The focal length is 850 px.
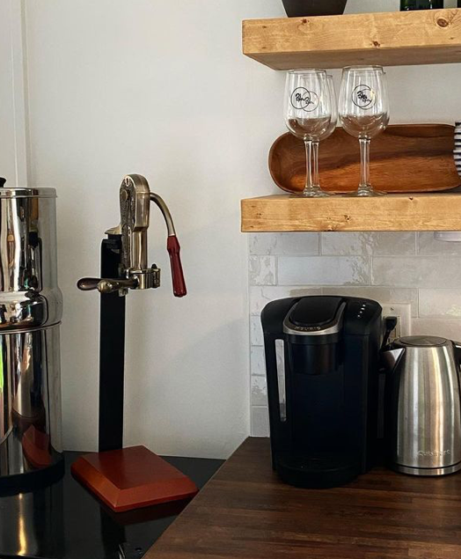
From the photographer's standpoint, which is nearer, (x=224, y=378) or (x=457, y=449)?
(x=457, y=449)

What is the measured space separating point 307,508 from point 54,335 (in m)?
0.67

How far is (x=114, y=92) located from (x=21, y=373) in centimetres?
67

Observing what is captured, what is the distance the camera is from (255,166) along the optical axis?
187 centimetres

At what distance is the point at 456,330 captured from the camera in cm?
178

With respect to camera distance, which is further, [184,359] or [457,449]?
[184,359]

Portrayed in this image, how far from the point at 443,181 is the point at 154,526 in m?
0.88

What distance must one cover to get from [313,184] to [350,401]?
1.40 feet

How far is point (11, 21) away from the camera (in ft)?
6.53

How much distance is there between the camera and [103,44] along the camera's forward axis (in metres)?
1.95

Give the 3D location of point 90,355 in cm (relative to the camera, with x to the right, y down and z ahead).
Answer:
(-33, 18, 205)

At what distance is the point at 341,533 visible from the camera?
1.39 m

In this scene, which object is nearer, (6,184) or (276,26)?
(276,26)

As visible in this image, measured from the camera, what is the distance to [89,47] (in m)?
1.96

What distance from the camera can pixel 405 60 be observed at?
1.69m

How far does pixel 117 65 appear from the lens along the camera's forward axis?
1.95m

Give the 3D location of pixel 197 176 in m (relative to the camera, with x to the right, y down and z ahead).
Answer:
(-0.07, -0.23, 1.92)

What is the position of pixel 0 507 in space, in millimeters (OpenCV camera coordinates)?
(-438, 434, 1691)

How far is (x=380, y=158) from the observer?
177cm

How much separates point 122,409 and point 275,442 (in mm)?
405

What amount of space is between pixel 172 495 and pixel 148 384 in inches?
16.1
